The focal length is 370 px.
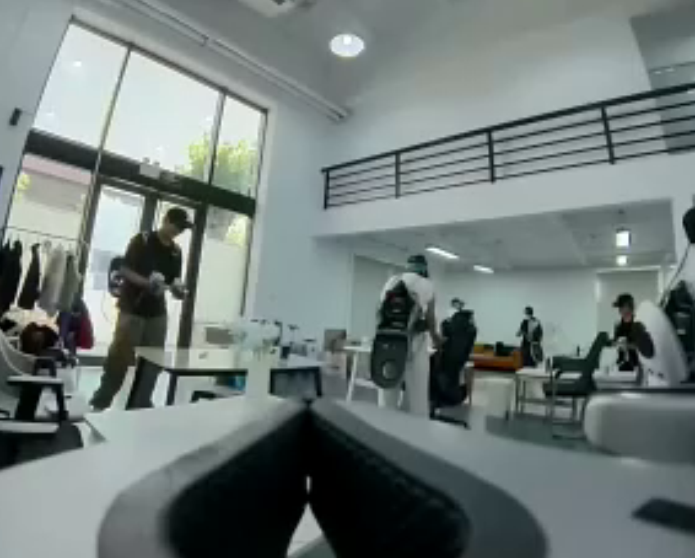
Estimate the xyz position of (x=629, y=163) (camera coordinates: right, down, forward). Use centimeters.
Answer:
(327.5, -119.1, 367.4)

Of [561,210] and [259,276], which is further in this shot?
[259,276]

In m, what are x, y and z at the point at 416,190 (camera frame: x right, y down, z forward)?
(1.045, -1.300, 5.442)

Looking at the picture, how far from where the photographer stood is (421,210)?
5.23 meters

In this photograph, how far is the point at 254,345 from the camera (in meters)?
1.10

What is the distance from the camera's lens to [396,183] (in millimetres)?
5622

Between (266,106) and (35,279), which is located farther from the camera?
(266,106)

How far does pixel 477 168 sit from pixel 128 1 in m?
5.17

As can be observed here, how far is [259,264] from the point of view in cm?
554.5

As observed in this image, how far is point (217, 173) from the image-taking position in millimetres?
5260

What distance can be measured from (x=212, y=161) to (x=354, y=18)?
3.39 meters

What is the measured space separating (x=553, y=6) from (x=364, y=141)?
363.7 cm

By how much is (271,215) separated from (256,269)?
916 millimetres

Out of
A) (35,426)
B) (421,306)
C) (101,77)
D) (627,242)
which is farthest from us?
(627,242)

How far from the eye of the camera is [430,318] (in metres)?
3.04

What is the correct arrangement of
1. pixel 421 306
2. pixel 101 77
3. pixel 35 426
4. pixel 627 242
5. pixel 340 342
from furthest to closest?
pixel 340 342, pixel 627 242, pixel 101 77, pixel 421 306, pixel 35 426

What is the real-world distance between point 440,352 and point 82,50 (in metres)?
5.56

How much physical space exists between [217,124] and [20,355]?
15.459 ft

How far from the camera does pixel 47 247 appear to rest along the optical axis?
10.973 feet

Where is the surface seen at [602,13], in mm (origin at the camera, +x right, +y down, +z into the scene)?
(3554, -3334, 3758)

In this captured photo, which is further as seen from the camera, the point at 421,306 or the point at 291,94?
the point at 291,94

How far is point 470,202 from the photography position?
188.66 inches

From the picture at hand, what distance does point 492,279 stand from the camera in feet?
24.24
